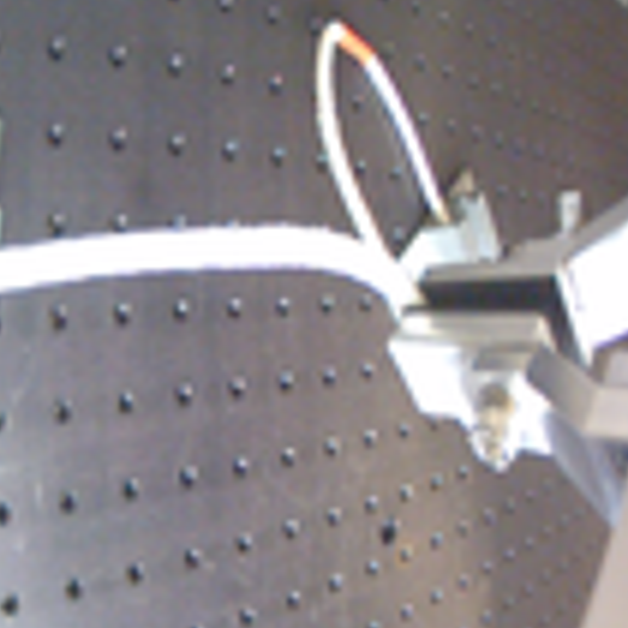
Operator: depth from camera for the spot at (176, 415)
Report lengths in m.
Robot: 0.246 metres.
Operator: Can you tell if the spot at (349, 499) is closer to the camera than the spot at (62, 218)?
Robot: No.
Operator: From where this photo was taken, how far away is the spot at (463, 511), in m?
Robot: 0.361 metres.
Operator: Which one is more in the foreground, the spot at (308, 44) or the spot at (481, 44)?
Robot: The spot at (308, 44).
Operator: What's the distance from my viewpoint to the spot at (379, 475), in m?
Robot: 0.318 metres.
